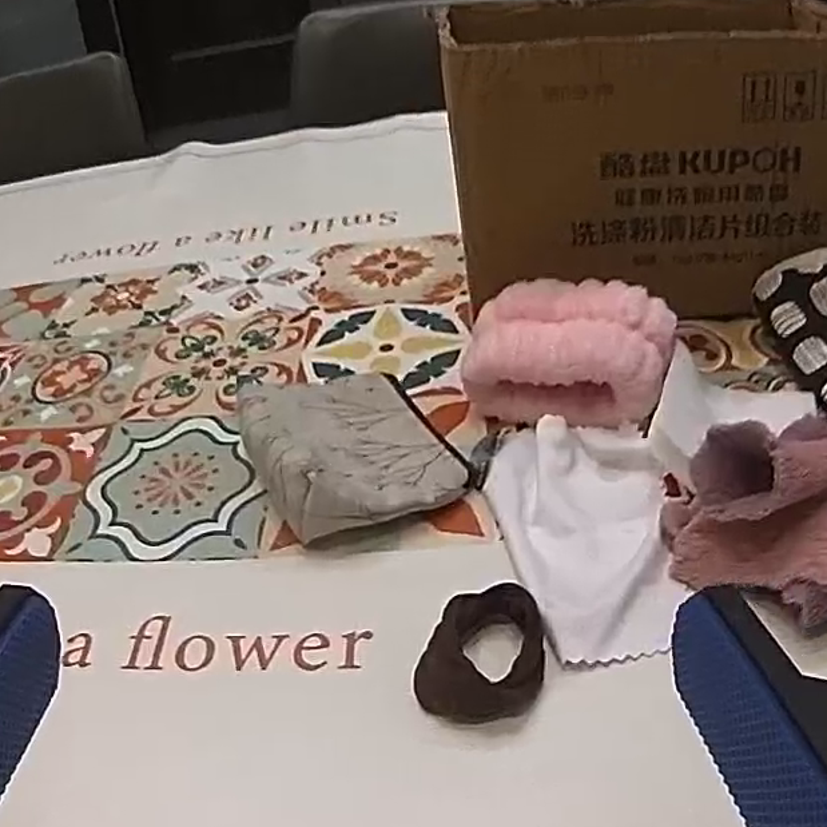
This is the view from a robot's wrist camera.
To head to the brown scrunchie @ <482, 651>, should the open cardboard box @ <667, 155> move down or up in the image? -> Down.
Which direction, right or left, gets the grey pouch @ <349, 456> over to the white cloth @ <587, 543>? -> Right.
Imagine someone sliding the open cardboard box @ <667, 155> over to the brown scrunchie @ <482, 651>. Right or left, in the image? -> Left.
Hey, quick question: would the rolled pink towel @ <569, 354> be narrow enough for the gripper if the fingers open to 31 mm? True or false? -> False.
Relative to the rolled pink towel @ <569, 354>, is the grey pouch @ <349, 456> on the left or the right in the image? -> Left.
